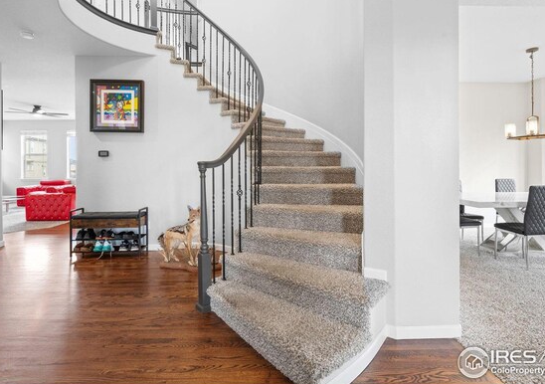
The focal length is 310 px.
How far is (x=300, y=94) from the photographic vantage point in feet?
15.2

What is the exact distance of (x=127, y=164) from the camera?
13.8 ft

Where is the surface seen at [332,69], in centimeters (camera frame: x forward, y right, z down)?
(432, 83, -172)

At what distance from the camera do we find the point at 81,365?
1705 millimetres

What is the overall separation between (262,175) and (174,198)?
151cm

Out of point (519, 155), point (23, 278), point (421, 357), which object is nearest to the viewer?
point (421, 357)

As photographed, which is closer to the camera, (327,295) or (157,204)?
(327,295)

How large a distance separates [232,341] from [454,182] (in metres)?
1.76

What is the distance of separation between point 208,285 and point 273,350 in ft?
2.95

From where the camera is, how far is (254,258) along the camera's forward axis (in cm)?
244

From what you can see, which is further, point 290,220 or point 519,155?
point 519,155

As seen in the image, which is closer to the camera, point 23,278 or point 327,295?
point 327,295

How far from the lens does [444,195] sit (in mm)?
2069

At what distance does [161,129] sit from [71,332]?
2.81 m

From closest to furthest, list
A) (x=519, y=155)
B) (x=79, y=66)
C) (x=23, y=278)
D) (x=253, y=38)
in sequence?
(x=23, y=278) → (x=79, y=66) → (x=253, y=38) → (x=519, y=155)

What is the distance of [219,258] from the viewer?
346 cm

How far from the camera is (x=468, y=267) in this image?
143 inches

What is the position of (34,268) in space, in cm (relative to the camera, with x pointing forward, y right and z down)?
(349, -275, 87)

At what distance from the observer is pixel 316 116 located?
4.52m

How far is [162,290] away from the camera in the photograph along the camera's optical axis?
2.79m

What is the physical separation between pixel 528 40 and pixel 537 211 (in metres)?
2.78

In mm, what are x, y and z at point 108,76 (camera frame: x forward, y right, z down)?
(4133, -2251, -1591)

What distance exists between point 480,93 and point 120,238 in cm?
747
